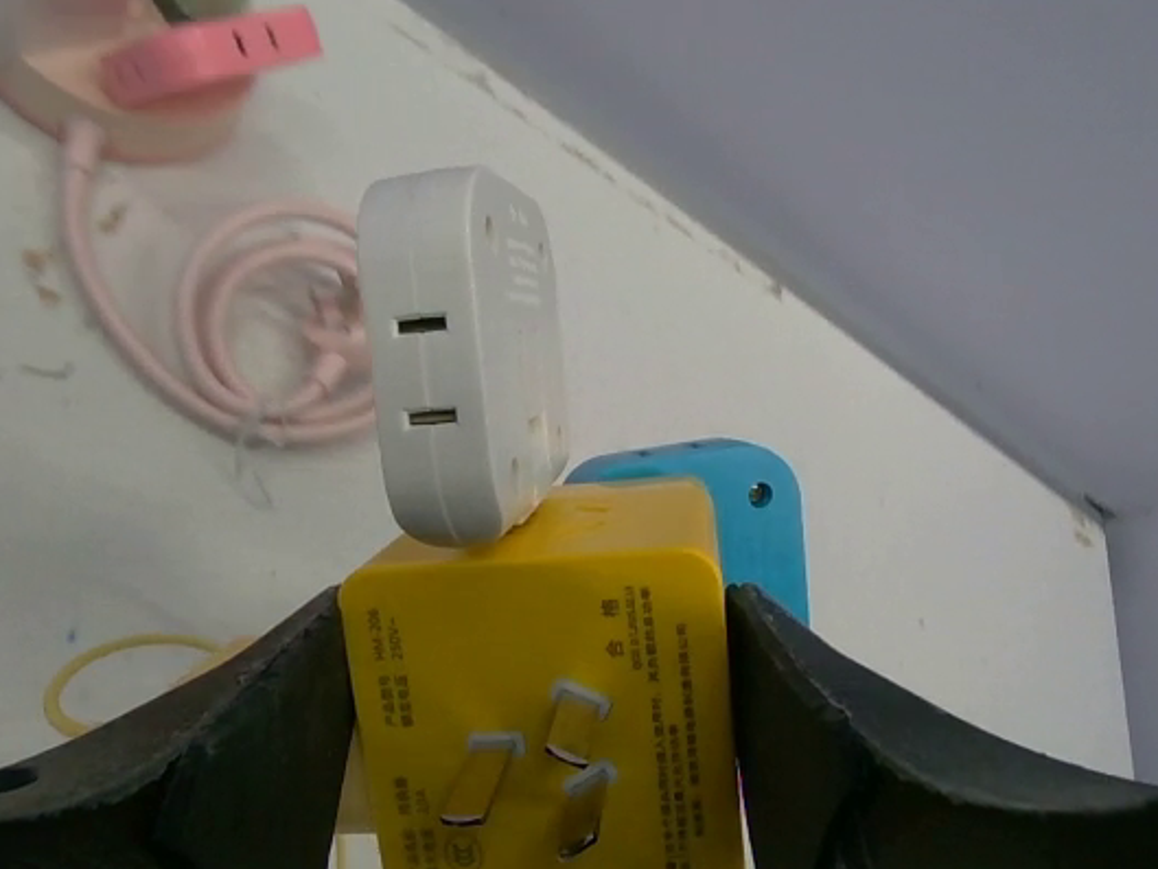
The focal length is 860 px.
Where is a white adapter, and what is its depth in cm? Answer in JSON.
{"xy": [458, 285], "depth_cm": 11.0}
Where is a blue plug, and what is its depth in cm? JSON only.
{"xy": [754, 491], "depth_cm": 19.5}
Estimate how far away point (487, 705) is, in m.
0.128
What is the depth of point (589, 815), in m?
0.129
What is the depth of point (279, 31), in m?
0.289
